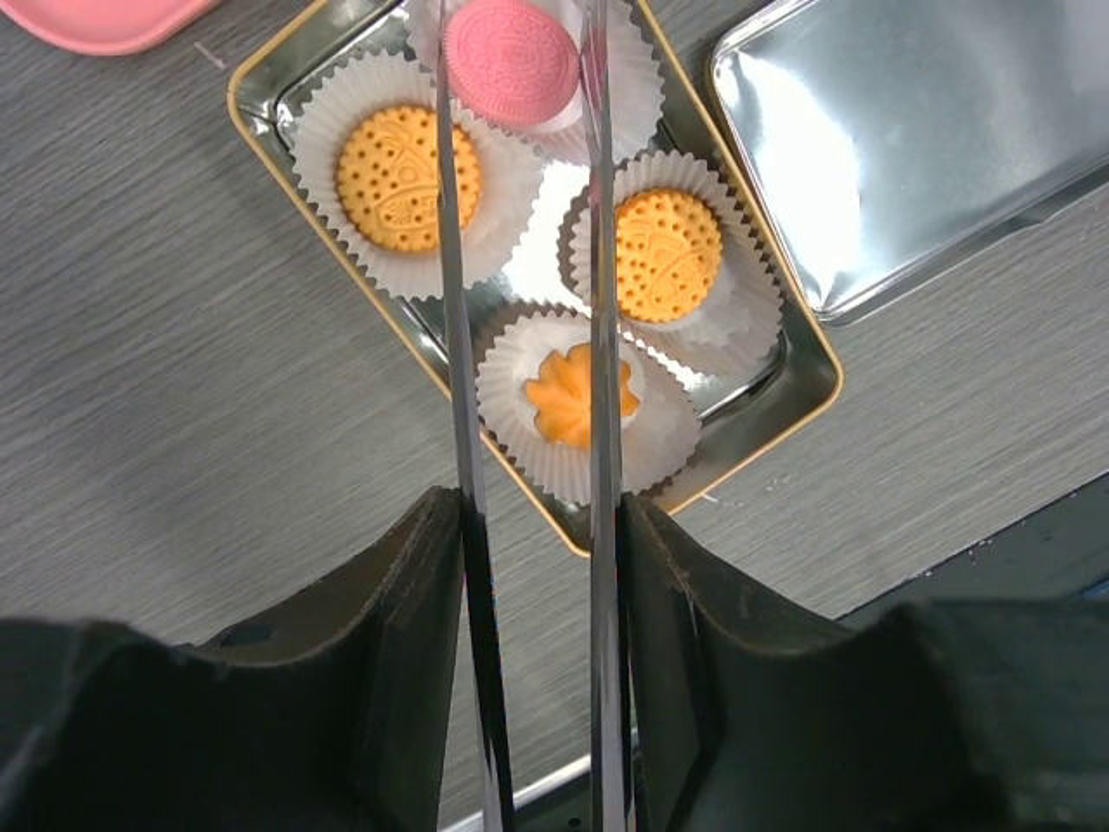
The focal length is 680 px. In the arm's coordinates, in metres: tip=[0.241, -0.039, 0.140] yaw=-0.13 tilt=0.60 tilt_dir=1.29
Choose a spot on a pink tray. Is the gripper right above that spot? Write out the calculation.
Pink tray: at (90, 26)
Spot straight below the gripper: (514, 387)
Gap right in the image ≈ -0.133 m
Gap up in the image ≈ 0.119 m
Image right, in the arm's axes = (cos(yaw), sin(yaw)) = (cos(-0.13), sin(-0.13)) = (0.992, -0.130)
Image up, in the arm's axes = (-sin(yaw), cos(yaw)) = (0.130, 0.992)
Move = gap right × image right + gap up × image up = -0.133 × (0.992, -0.130) + 0.119 × (0.130, 0.992) = (-0.116, 0.135) m
Goal = tip + move = (0.241, -0.039) + (-0.116, 0.135) = (0.125, 0.096) m
Distance to move = √((-0.116)² + 0.135²) = 0.178 m
Lined up (within 0.02 m)? 0.178 ≥ 0.02, so no
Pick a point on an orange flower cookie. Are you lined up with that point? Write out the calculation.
Orange flower cookie: at (667, 233)
Spot straight below the gripper: (514, 387)
Gap right in the image ≈ 0.055 m
Gap up in the image ≈ 0.056 m
Image right, in the arm's axes = (cos(yaw), sin(yaw)) = (cos(-0.13), sin(-0.13)) = (0.992, -0.130)
Image up, in the arm's axes = (-sin(yaw), cos(yaw)) = (0.130, 0.992)
Move = gap right × image right + gap up × image up = 0.055 × (0.992, -0.130) + 0.056 × (0.130, 0.992) = (0.062, 0.048) m
Goal = tip + move = (0.241, -0.039) + (0.062, 0.048) = (0.303, 0.009) m
Distance to move = √(0.062² + 0.048²) = 0.078 m
Lined up (within 0.02 m)? 0.078 ≥ 0.02, so no
